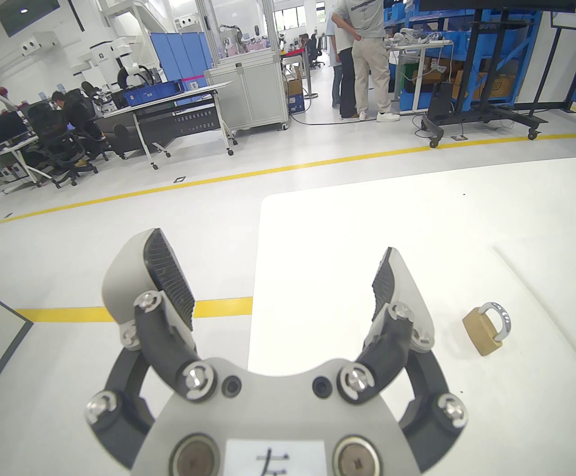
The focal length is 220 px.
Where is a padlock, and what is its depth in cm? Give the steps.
Position in the image: (482, 336)
Edges: (477, 307), (501, 346)
Size in the image = √((501 - 477)² + (346 - 307)²) = 46 px
Actual size ≈ 4.3 cm
Depth = focal length · actual size / size in the image = 220 · 4.3 / 46 = 20.6 cm
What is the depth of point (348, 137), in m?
2.462
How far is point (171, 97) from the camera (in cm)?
226.4
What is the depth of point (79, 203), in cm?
251.4
